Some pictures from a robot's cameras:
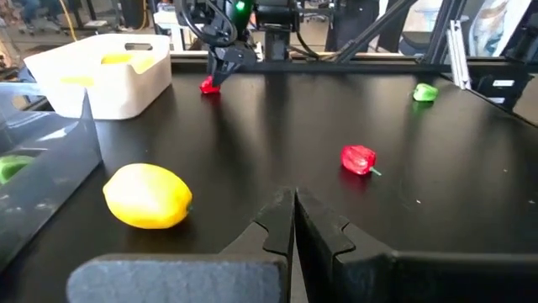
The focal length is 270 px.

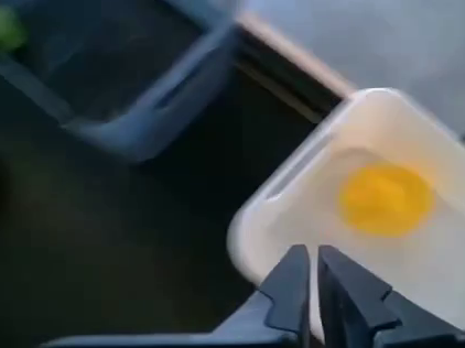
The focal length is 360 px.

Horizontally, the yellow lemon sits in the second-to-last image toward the left.
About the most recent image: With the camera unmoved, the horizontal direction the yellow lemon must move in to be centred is left.
